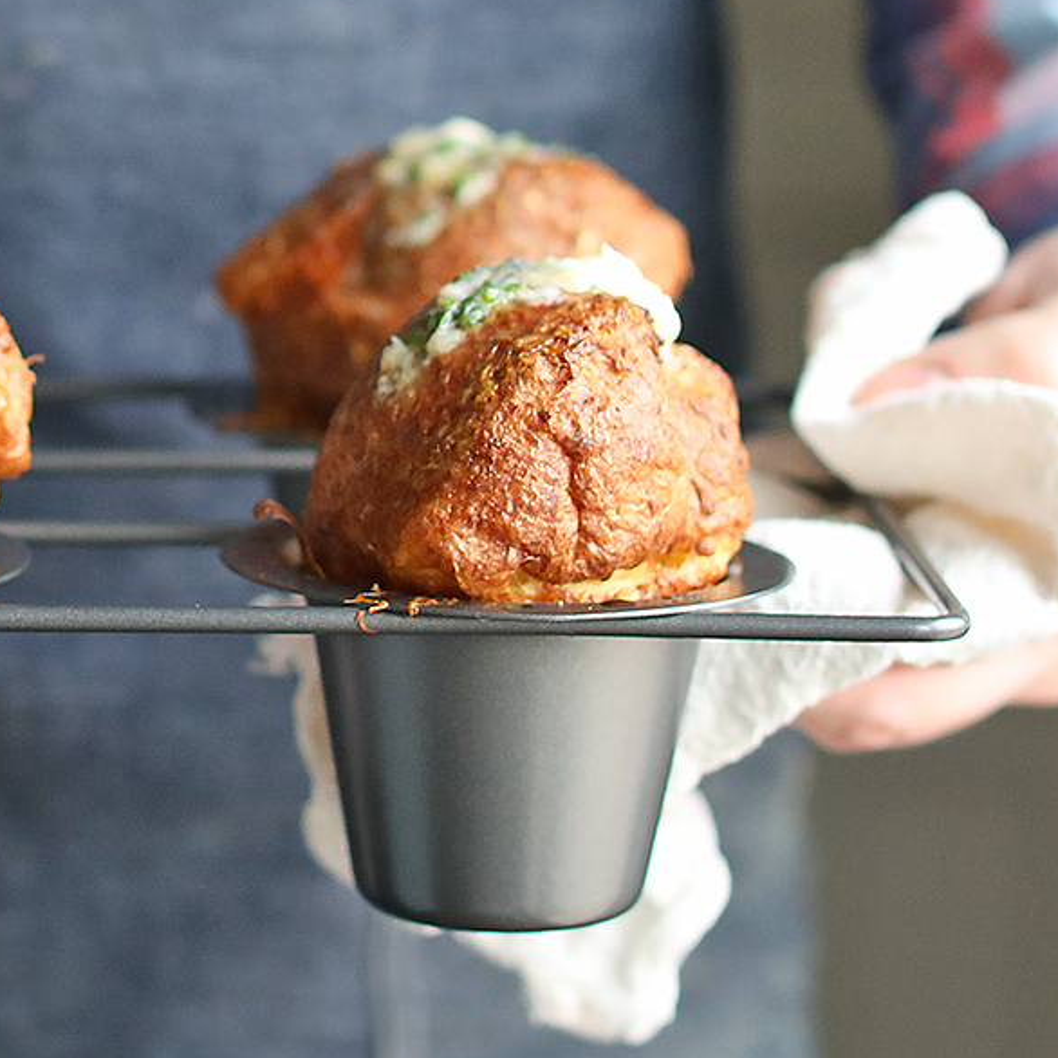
(1) width of the pan cup near <501, 770> (millimetres)?
Solution: 60 mm
(2) Depth estimate for the pan cup near <501, 770>, please. Measure in millimetres.
Solution: 444 mm
